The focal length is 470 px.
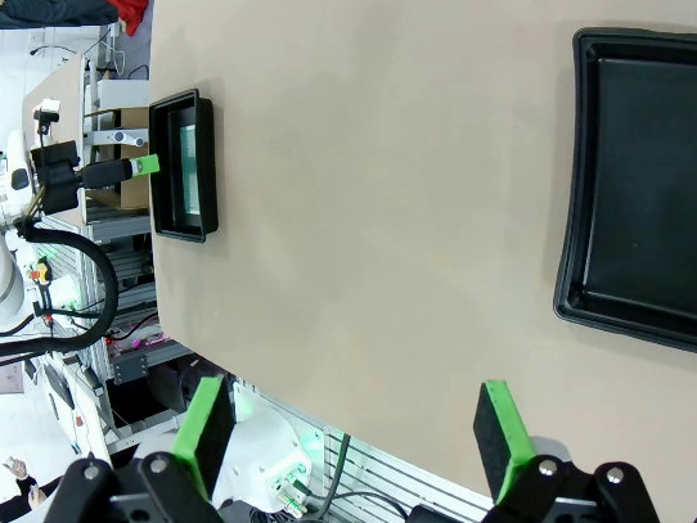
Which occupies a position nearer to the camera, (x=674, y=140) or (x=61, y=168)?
(x=674, y=140)

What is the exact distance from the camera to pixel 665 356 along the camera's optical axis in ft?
0.861

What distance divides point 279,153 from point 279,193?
0.139ft

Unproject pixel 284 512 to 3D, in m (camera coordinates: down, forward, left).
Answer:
(0.487, 0.797, 0.123)

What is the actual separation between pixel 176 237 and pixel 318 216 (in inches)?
9.53

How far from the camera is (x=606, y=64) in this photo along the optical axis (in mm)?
256

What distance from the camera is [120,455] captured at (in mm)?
1669

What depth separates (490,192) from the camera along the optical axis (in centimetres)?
33.3

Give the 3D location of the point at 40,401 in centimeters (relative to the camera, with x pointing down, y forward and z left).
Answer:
(86.2, 228.9, 189.2)

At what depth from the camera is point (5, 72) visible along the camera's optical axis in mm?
2217

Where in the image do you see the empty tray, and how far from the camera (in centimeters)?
(661,185), 24.8 centimeters

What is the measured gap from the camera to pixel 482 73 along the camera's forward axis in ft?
1.045

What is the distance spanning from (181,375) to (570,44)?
2.308 m

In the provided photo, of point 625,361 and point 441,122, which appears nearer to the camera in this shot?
point 625,361

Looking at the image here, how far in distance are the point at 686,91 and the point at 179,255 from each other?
0.633m

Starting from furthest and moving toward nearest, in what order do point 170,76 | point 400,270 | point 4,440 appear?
1. point 4,440
2. point 170,76
3. point 400,270

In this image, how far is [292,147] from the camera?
45.8 centimetres

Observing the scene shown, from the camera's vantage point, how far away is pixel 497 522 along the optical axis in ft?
0.248
